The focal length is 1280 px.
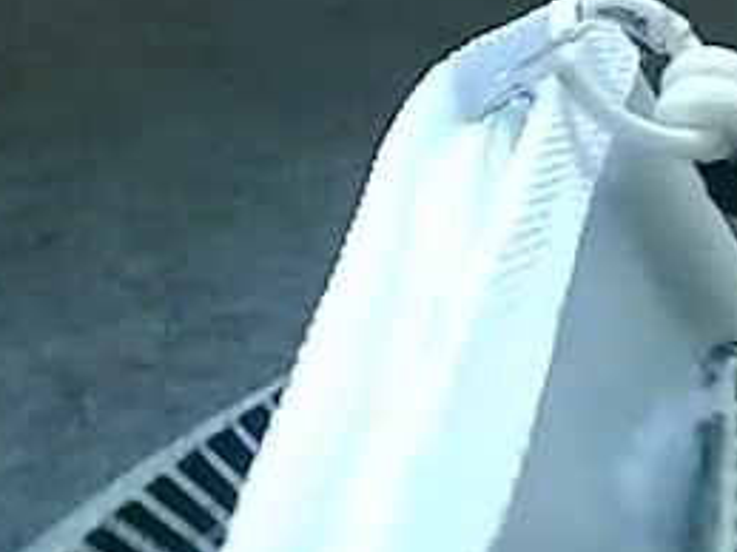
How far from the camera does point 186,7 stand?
473 millimetres

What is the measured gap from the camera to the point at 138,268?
15.15 inches

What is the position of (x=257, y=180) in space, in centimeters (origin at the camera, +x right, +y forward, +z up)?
(-3.5, 40.8, 3.0)

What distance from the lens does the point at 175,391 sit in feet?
1.158

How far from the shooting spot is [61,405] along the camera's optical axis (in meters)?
0.352

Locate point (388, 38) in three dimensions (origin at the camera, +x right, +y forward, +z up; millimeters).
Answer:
(7, 454, 85)

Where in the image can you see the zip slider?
[519,72]

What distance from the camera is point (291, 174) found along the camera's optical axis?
0.408 m

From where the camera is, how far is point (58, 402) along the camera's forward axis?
1.158ft

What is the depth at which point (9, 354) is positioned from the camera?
1.201 ft

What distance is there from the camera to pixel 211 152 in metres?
0.418
